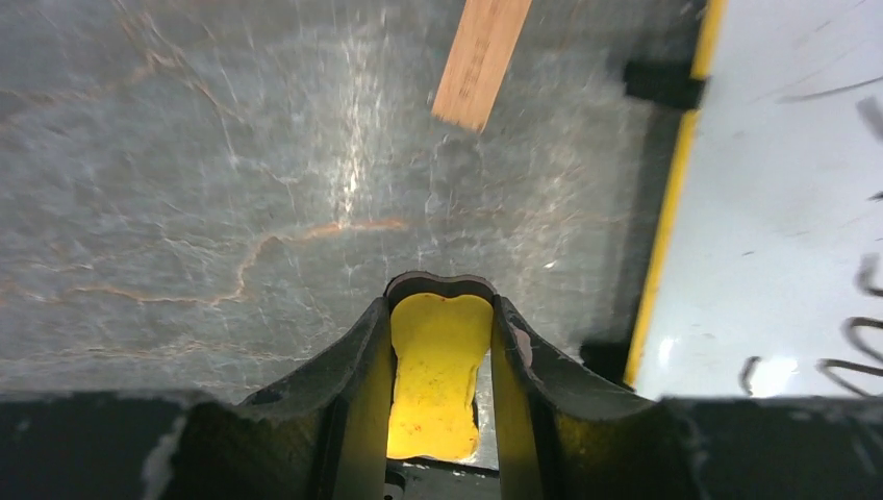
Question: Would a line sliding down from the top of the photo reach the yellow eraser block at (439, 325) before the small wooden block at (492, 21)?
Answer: No

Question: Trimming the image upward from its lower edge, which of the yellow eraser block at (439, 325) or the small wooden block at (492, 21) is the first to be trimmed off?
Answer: The yellow eraser block

